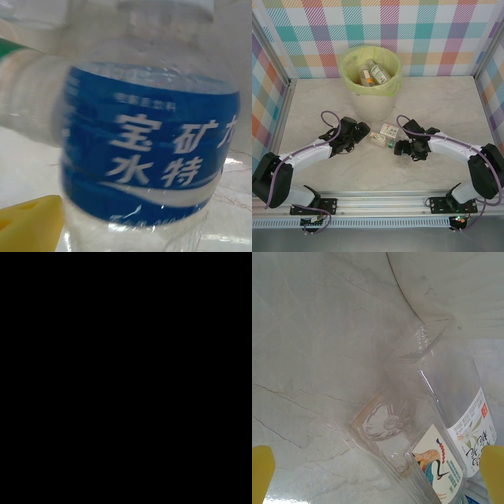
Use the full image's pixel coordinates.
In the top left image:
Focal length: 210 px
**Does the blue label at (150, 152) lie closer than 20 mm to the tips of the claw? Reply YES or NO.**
NO

